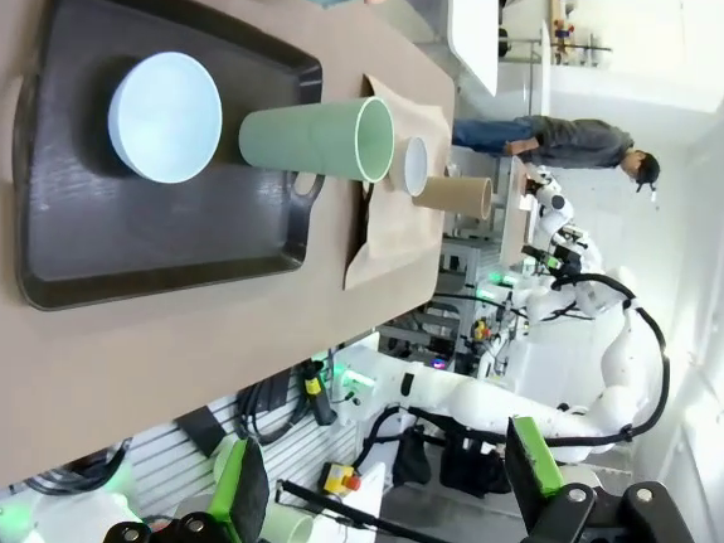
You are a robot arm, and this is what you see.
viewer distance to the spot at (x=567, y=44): 137 in.
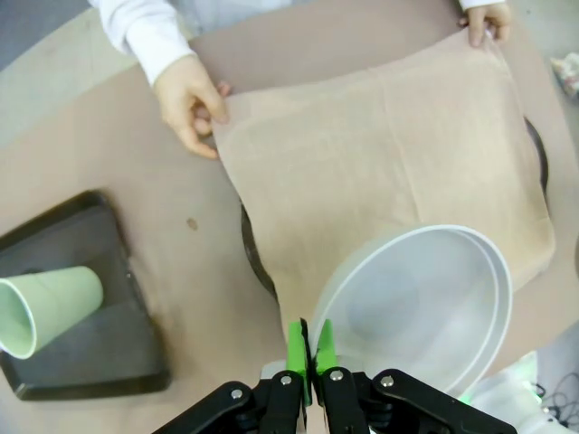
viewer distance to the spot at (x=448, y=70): 15 in.
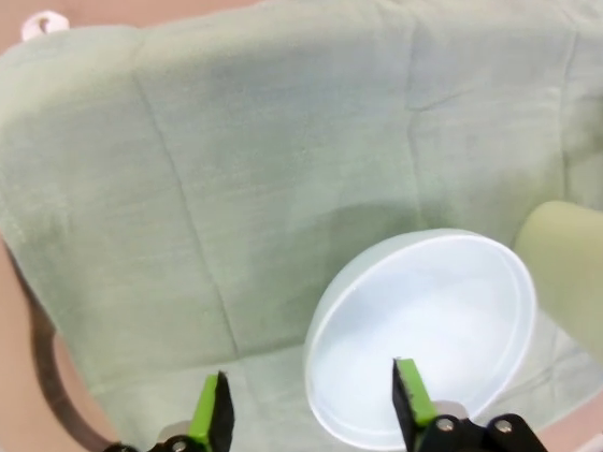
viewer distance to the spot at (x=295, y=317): 8 in.
